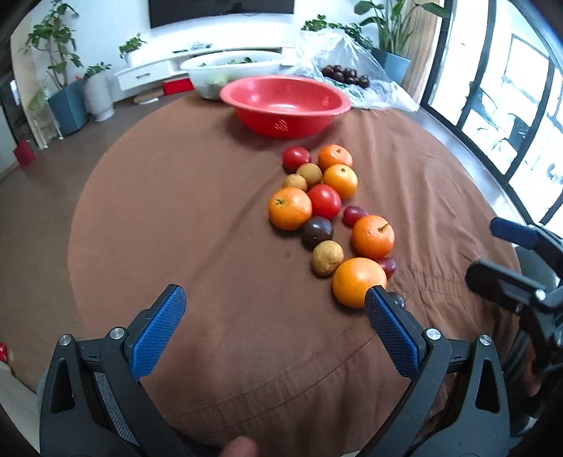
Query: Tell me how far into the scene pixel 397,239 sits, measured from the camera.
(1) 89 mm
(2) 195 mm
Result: 2
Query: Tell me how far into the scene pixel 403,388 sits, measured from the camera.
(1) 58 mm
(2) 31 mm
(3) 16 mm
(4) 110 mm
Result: 4
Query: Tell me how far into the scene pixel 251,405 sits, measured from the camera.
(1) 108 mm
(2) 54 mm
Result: 1
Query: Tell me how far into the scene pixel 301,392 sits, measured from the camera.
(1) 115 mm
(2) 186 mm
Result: 1
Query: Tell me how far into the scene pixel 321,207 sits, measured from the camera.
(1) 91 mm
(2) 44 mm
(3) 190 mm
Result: 3
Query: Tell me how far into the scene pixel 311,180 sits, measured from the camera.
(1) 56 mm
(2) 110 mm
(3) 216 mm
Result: 3
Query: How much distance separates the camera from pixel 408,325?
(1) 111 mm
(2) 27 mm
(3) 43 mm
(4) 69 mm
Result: 4
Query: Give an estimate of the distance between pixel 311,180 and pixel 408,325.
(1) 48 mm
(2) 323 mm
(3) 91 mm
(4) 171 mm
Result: 4
